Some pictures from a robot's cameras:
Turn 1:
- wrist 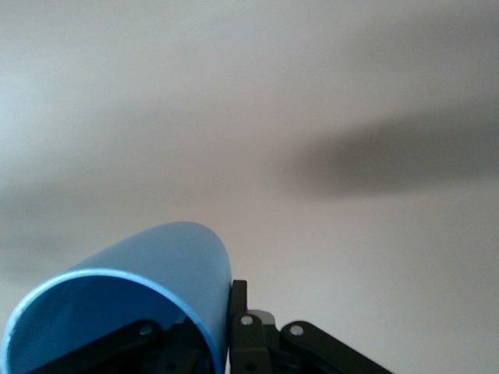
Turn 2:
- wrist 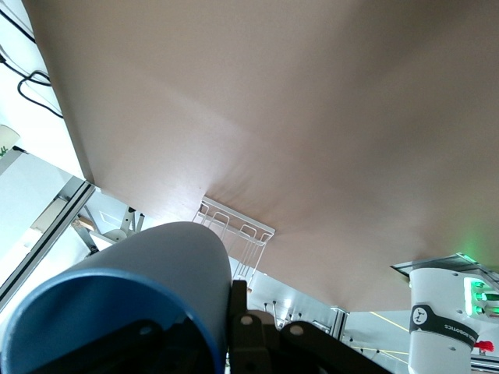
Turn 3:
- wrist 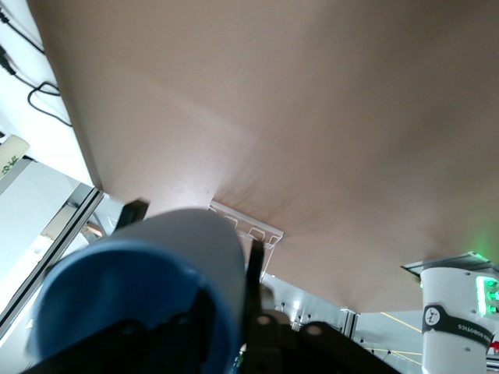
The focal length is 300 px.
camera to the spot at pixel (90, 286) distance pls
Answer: 16.2 centimeters.
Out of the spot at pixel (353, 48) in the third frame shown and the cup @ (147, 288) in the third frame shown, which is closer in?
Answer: The cup @ (147, 288) in the third frame shown.
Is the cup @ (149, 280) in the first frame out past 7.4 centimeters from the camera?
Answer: Yes.
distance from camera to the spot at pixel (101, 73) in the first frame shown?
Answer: 35.6 centimeters.
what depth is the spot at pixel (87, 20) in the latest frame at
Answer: 46.7 centimeters.
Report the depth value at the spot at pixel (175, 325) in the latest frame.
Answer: 11.3 centimeters.
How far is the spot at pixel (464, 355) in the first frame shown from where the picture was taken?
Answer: 40.9 centimeters.
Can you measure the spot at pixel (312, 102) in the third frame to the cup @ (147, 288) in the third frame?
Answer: 35.2 centimeters.
